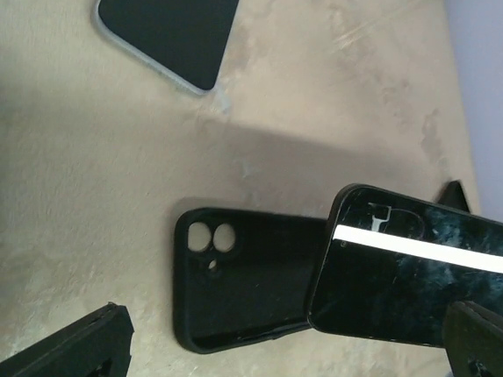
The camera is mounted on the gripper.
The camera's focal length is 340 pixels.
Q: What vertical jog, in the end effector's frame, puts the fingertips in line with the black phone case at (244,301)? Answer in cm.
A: Down by 6.9 centimetres.
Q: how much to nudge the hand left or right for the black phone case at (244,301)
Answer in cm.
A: Left by 2.4 centimetres.
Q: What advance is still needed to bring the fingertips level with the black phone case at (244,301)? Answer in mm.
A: 86 millimetres.
